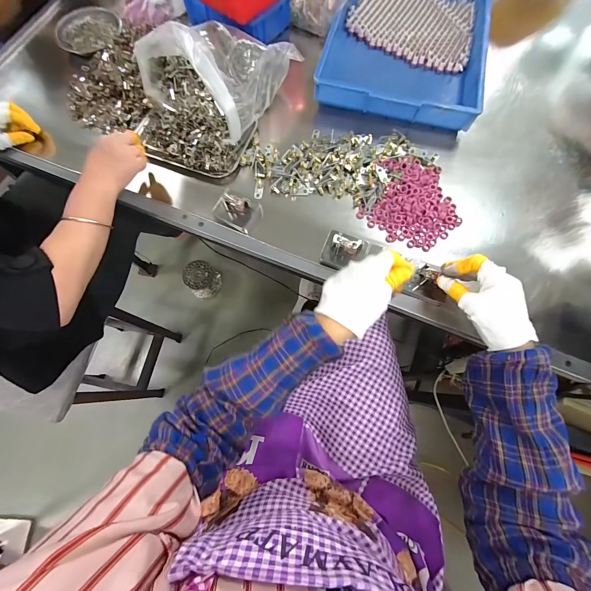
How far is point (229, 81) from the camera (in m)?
0.43
